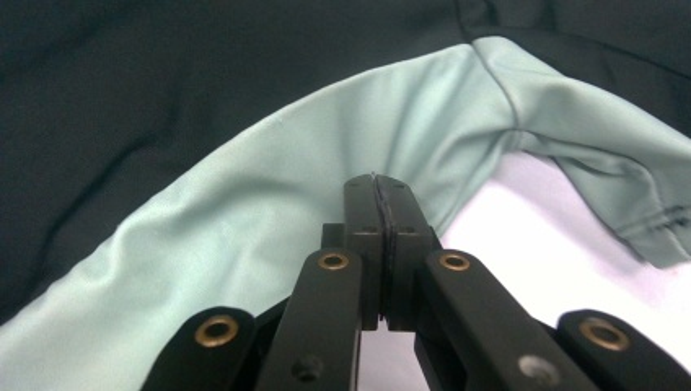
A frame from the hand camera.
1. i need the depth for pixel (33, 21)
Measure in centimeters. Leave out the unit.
13.4
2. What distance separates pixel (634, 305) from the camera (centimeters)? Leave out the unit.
10.8
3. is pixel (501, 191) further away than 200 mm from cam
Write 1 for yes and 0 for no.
0
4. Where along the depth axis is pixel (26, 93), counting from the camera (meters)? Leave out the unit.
0.128
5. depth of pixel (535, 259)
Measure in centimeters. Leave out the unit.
11.1
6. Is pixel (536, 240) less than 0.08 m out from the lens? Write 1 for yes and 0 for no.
0
